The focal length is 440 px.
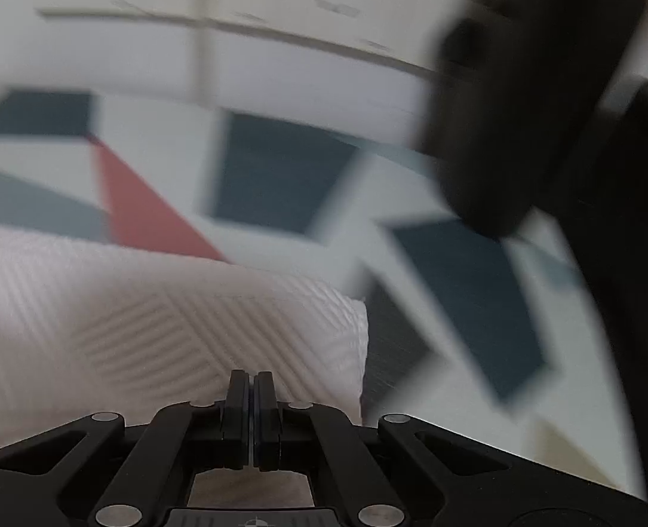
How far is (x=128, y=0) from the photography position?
0.250 m

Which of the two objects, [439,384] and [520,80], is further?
[520,80]

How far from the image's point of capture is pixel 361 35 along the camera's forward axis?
0.933 feet

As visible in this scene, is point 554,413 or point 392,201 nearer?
point 554,413

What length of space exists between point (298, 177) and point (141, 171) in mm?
95

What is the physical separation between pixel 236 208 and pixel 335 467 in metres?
0.186

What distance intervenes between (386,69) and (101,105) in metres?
0.207

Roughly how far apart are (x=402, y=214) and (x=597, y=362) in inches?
6.37

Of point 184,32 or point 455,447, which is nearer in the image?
point 455,447

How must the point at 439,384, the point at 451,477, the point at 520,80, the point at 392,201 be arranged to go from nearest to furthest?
the point at 451,477 < the point at 439,384 < the point at 520,80 < the point at 392,201

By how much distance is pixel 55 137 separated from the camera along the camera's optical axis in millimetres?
240

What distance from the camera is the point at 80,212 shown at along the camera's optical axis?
0.674ft

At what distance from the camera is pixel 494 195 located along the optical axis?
0.282m

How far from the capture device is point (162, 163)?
0.813ft

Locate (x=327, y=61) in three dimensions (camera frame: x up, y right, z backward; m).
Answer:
(0.144, 0.007, -0.298)

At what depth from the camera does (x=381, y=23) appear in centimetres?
27.7

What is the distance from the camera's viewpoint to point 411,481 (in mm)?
71

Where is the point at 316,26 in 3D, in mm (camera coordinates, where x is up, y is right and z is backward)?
(163, 0, -278)

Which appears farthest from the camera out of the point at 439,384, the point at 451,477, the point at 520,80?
the point at 520,80

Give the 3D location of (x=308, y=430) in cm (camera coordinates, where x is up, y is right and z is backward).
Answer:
(-3.7, -0.3, -9.5)

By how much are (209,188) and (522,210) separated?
205 mm

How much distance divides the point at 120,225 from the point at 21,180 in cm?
7.5

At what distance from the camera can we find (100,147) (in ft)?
0.799
